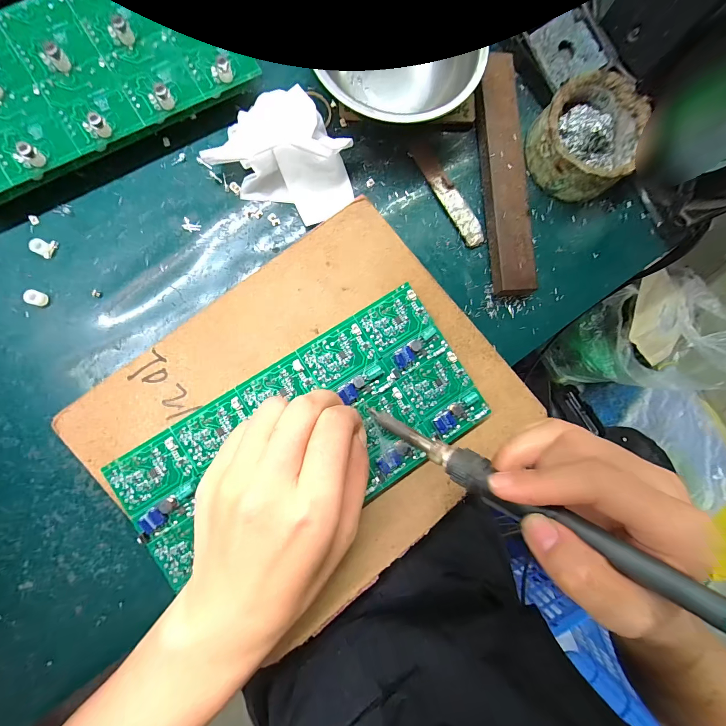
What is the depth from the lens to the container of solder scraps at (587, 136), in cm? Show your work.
Edge pixels: (586, 72), (586, 201)
Real span parallel to the image plane ≈ 10.5 cm
Span in the image = 201 − 72 = 129 px
Focal length ≈ 330 px
Depth = focal length × real span / span in the image = 330 × 10.5 / 129 = 26.9 cm
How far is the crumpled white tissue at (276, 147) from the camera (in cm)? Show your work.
Edge pixels: (240, 111), (340, 211)
Real span parallel to the image plane ≈ 10.5 cm
Span in the image = √((340 − 240)² + (211 − 111)²) = 141 px
Depth = focal length × real span / span in the image = 330 × 10.5 / 141 = 24.6 cm
